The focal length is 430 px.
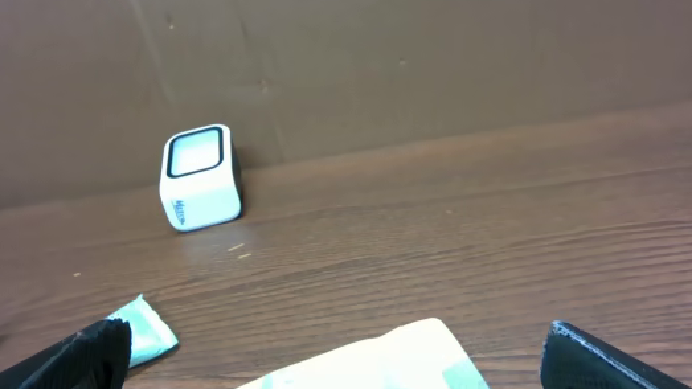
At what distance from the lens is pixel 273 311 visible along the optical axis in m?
0.370

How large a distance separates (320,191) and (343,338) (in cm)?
24.9

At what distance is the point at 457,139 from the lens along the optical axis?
1.979 feet

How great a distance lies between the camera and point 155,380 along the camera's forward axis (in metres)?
0.326

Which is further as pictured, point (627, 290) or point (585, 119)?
point (585, 119)

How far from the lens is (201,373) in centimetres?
32.4

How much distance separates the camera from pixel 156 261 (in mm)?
476

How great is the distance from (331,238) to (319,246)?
1.6cm

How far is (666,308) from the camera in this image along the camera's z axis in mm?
296

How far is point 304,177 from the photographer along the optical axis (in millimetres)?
592

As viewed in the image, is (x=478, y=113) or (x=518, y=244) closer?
(x=518, y=244)

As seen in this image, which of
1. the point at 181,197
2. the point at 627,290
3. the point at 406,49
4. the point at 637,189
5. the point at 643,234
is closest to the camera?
the point at 627,290

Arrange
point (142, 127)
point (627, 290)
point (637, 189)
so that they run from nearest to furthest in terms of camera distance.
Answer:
point (627, 290) < point (637, 189) < point (142, 127)

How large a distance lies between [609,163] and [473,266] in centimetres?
22.4

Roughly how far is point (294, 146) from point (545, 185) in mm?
348

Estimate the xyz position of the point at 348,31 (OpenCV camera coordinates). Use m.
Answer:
(0.003, -0.213, 0.556)

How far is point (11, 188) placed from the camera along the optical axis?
71.8 centimetres

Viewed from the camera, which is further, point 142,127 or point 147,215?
point 142,127

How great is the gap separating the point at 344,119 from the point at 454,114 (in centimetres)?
15.4

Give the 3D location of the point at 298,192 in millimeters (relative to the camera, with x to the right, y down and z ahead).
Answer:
(-62, -3, 556)

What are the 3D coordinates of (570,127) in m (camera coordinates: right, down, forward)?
(0.293, -0.087, 0.565)

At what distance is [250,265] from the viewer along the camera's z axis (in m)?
0.436

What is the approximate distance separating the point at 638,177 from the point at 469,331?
0.267 metres
